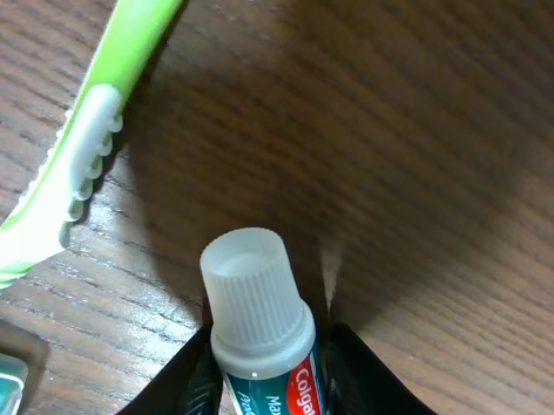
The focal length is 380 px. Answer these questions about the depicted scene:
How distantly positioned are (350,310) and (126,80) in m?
0.072

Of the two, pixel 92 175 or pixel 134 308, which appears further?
pixel 134 308

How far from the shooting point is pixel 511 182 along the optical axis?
3.34 inches

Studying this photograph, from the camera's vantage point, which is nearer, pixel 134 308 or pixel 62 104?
pixel 62 104

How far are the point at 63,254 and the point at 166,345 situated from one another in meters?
0.034

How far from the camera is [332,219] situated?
0.084 m

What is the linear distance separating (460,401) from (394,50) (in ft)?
0.340

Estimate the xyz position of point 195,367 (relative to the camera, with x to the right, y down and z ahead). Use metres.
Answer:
(-0.015, 0.030, 0.070)

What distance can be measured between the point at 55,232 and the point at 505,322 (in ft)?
0.363

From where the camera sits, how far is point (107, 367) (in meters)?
0.097

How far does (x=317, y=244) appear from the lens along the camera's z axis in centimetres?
8.6

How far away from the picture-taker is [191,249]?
8.4 centimetres

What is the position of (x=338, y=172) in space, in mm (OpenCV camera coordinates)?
(13, -7, 79)

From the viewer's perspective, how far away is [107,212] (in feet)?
0.256

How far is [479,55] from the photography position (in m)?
0.072

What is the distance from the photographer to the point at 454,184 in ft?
0.273

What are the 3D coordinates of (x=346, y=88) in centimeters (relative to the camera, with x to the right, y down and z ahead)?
(1.3, -2.3, 7.2)

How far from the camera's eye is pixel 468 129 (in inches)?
3.08

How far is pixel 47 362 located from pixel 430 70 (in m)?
0.111

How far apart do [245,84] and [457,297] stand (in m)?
0.074

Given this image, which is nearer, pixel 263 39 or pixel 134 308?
pixel 263 39
